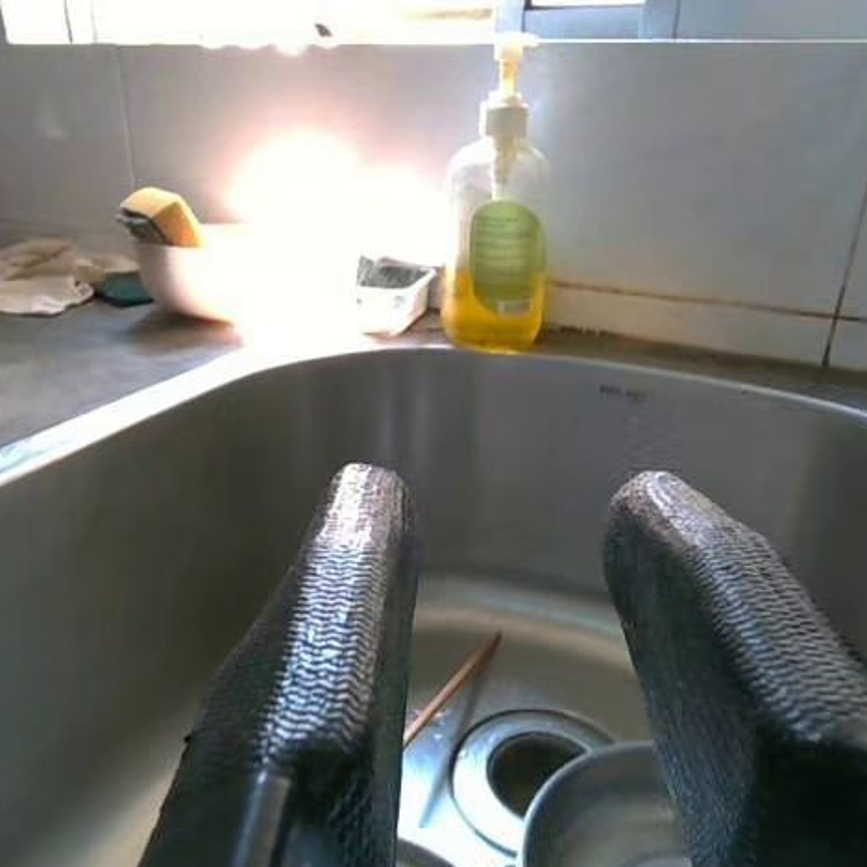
Q: The sponge less wide than 2 cm? Yes or no?
A: no
